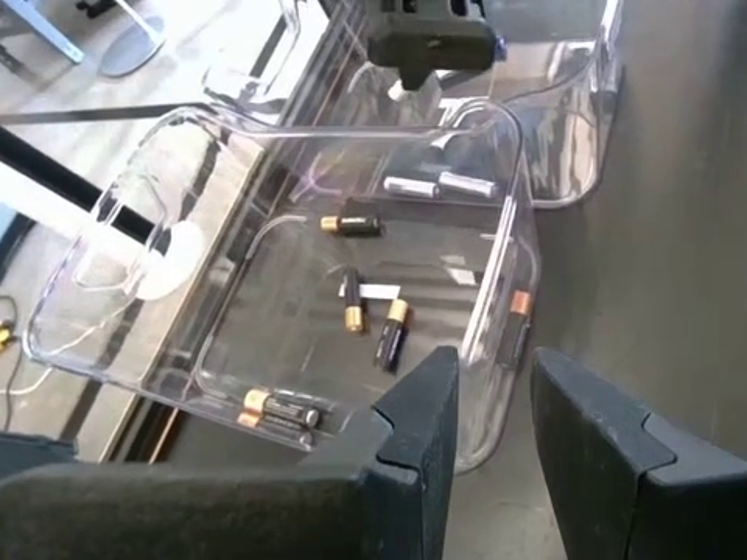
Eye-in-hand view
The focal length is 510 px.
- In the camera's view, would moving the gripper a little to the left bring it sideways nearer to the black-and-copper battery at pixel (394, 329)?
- Yes
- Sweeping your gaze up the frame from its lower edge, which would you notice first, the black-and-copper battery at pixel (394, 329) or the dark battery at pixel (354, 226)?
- The black-and-copper battery
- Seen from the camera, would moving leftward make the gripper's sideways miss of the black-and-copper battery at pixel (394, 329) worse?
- No
